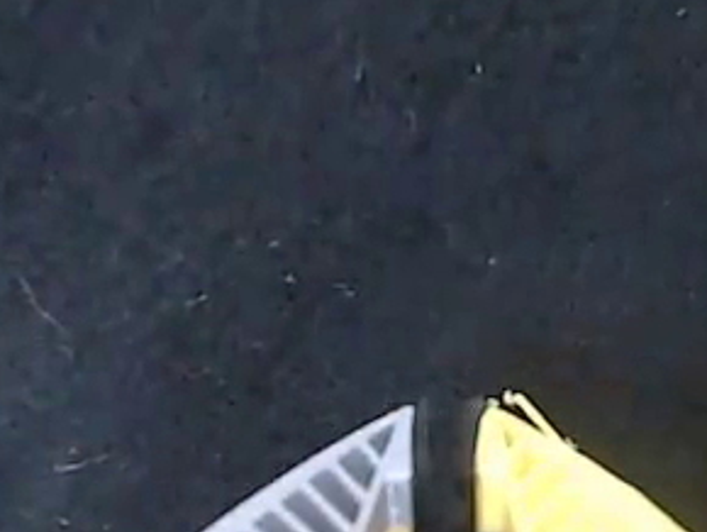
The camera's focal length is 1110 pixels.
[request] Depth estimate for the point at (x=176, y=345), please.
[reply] The depth is 14.3 cm.
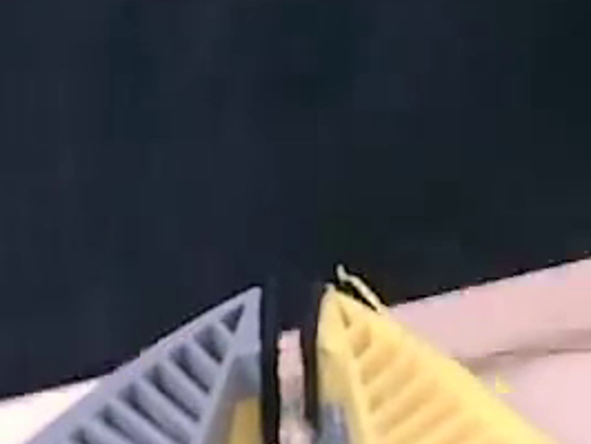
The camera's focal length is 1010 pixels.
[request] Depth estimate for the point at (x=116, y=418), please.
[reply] The depth is 10.3 cm.
